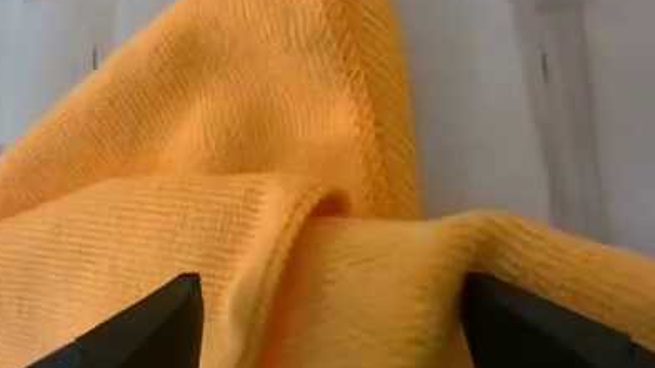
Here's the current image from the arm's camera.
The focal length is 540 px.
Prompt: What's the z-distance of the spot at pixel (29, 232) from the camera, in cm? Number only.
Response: 13.6

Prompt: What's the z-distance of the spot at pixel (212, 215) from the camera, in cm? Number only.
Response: 11.9

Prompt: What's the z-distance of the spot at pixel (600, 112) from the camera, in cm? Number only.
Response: 13.0

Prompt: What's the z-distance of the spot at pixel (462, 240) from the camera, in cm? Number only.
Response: 10.7

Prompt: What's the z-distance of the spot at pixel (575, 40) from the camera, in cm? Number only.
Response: 13.4

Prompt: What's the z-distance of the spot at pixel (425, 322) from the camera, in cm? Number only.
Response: 10.4

